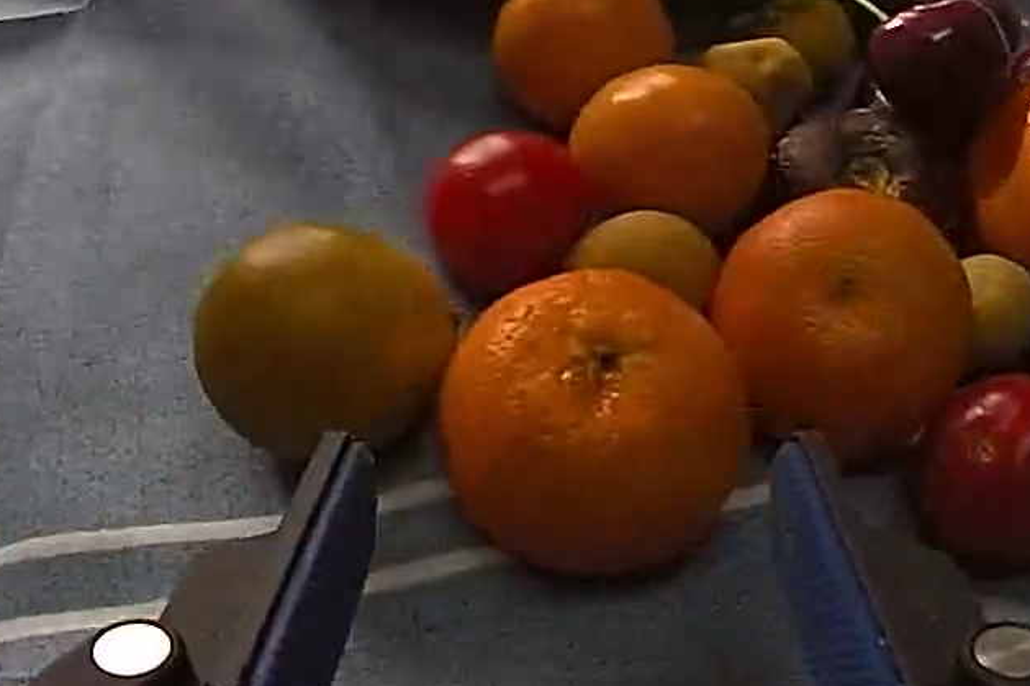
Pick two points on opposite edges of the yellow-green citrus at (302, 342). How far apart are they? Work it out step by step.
Physical size ≈ 4.2 cm
Endpoints: (194, 365), (455, 310)
Size in pixels = √((455 - 194)² + (365 - 310)²) = 267 px
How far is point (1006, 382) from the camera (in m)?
0.145
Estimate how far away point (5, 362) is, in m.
0.168
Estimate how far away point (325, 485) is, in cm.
10.1
